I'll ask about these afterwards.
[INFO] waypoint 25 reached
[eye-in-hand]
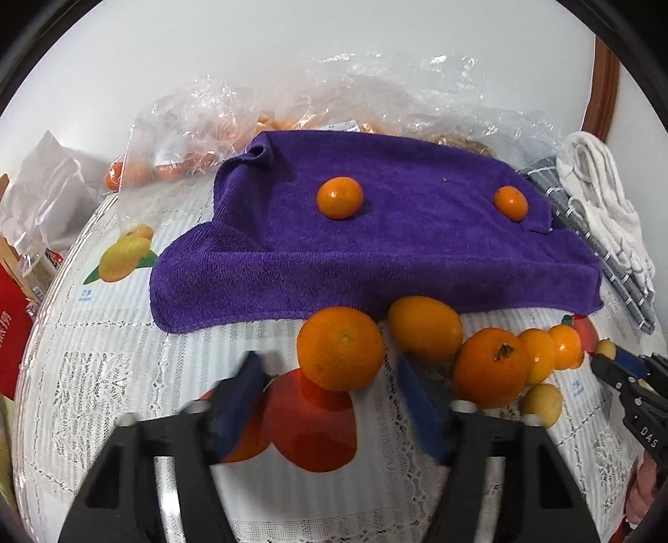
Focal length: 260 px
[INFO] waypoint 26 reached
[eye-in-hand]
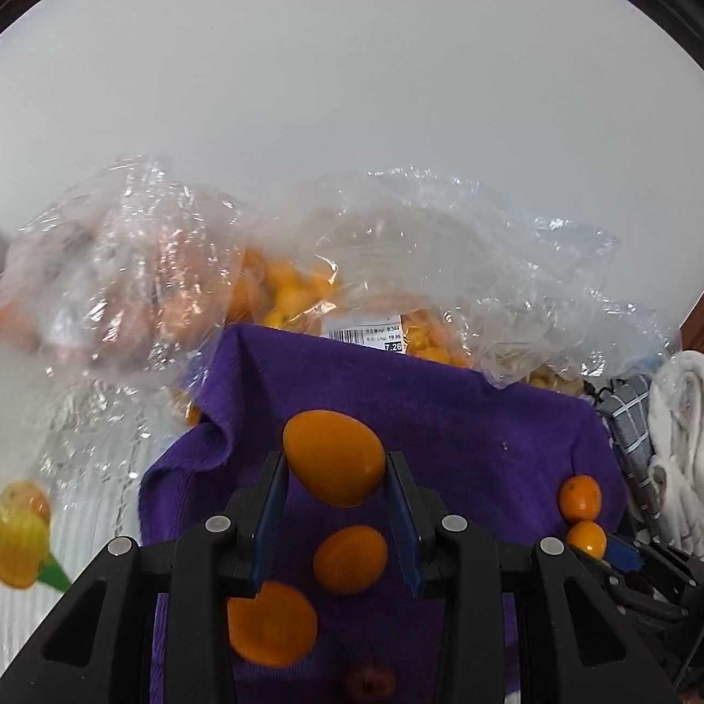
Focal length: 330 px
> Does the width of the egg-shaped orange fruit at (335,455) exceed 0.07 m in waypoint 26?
No.
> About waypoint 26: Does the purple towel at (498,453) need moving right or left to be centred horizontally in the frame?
left
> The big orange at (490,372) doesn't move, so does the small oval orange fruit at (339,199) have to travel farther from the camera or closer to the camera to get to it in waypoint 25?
closer
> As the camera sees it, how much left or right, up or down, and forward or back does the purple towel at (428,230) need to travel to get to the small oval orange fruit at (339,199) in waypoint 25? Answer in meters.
left 0.072, up 0.016, back 0.019
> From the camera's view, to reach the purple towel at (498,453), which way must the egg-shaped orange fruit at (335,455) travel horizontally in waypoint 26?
right
